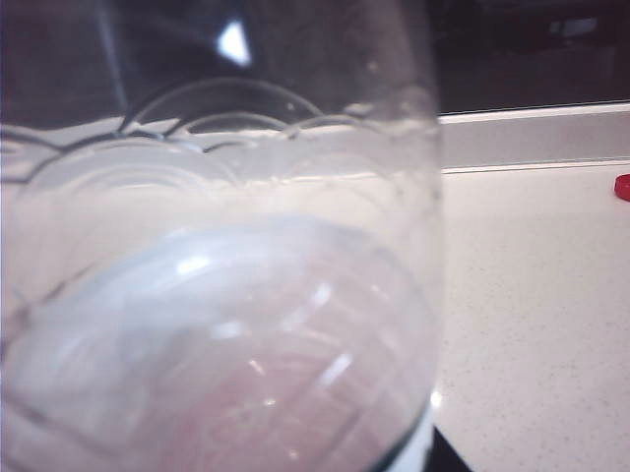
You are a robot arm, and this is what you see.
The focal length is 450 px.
### What's the z-distance of point 510,87 from the camera? I need it in inches. No need to be exact. Tell me briefly.
Seen from the camera, point 510,87 lies at a depth of 17 inches.

### Quick one: depth of point 375,125? I need it in inches. No need to be exact. Tell me briefly.
From where the picture was taken, point 375,125 is about 18 inches away.

### hey which is further back, point 605,322 or point 574,82
Tell me briefly.
Given point 605,322 and point 574,82, the farther one from the lens is point 574,82.

